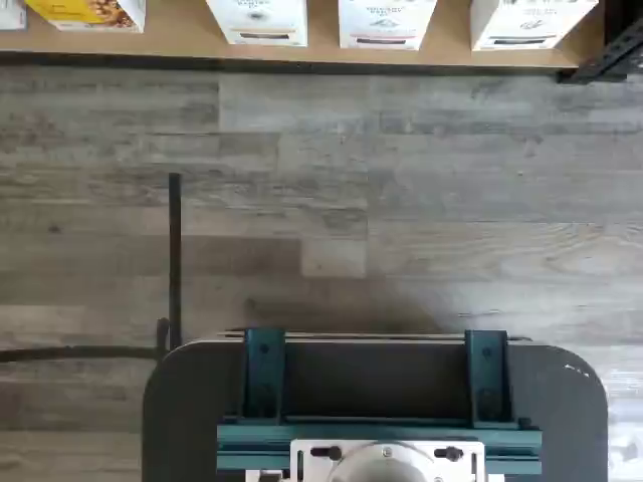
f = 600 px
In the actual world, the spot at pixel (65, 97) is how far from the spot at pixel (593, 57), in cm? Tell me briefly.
Straight line: 82.8cm.
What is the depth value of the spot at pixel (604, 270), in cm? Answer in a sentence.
The spot at pixel (604, 270) sits about 98.4cm away.
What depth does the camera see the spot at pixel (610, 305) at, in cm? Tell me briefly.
98.4cm, roughly.
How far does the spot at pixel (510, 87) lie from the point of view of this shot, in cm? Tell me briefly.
Close to 98.8cm.
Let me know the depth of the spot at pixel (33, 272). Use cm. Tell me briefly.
Somewhere near 100.8cm.
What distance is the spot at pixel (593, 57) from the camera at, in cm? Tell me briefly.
Depth: 88.7cm.
